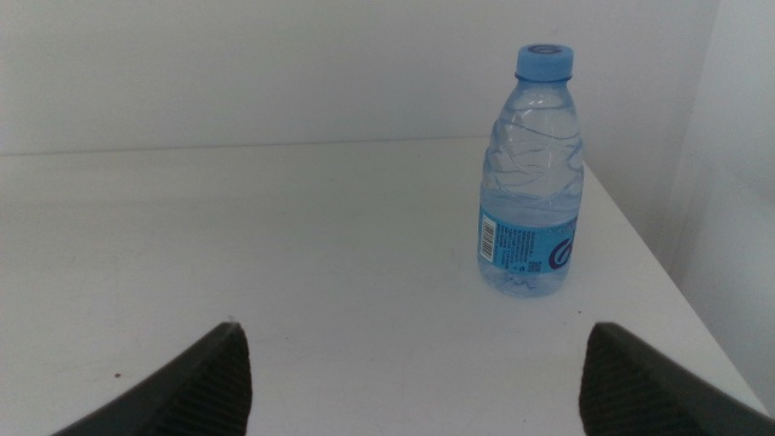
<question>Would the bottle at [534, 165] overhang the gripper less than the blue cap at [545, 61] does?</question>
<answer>no</answer>
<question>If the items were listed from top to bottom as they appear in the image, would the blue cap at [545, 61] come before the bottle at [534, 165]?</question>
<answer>yes</answer>
